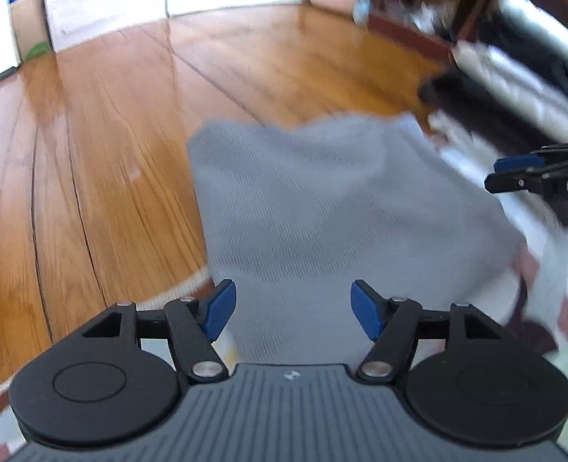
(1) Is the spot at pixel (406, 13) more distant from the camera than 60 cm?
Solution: yes
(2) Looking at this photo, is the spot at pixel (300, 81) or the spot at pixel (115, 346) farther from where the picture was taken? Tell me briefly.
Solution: Probably the spot at pixel (300, 81).
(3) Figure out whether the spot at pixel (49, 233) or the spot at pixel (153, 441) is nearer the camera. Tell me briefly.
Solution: The spot at pixel (153, 441), it seems.
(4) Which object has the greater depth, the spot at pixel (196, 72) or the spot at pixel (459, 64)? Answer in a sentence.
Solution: The spot at pixel (196, 72) is the farther one.
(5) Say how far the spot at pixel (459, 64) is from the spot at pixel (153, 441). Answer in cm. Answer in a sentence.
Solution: It's about 49.9 cm.
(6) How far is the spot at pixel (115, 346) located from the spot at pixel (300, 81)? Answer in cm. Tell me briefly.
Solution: About 65.8 cm.
